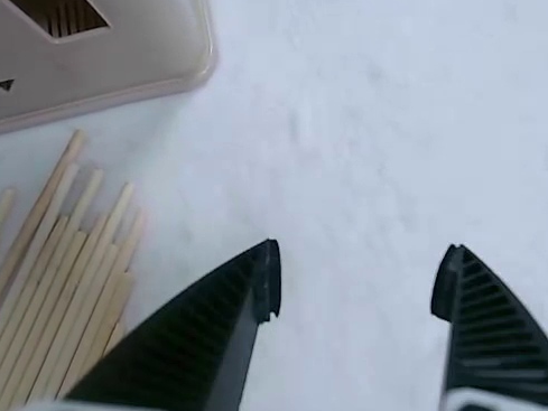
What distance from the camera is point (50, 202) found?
0.244 metres

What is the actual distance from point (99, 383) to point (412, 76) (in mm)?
186

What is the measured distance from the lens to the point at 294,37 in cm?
23.9

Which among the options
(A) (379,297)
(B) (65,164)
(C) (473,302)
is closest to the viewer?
(C) (473,302)

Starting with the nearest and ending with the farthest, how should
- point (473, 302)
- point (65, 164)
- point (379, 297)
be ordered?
point (473, 302), point (379, 297), point (65, 164)

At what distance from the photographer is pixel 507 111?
0.698ft

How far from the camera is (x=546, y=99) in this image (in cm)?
21.0

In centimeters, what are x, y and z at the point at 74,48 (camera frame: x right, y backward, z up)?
(-7.6, -20.1, 6.0)

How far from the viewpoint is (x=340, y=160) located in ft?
0.733

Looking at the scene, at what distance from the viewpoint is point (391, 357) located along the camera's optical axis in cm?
20.5

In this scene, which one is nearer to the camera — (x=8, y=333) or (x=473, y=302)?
(x=473, y=302)

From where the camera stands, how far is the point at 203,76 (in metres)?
0.240

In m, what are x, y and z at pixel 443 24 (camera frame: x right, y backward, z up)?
(0.077, -0.226, 0.083)

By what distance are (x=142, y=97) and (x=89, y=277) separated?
86mm

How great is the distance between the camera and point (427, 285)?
0.207 m

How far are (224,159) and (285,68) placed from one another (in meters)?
0.051

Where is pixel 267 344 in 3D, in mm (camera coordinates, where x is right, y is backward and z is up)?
(-3, -216, -59)

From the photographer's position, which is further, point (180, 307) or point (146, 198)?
point (146, 198)

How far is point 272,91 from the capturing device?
236mm

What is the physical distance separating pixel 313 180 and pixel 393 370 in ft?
0.283

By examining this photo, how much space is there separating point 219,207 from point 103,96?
0.074 metres

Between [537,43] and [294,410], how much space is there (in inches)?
7.47

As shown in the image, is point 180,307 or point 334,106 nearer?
point 180,307
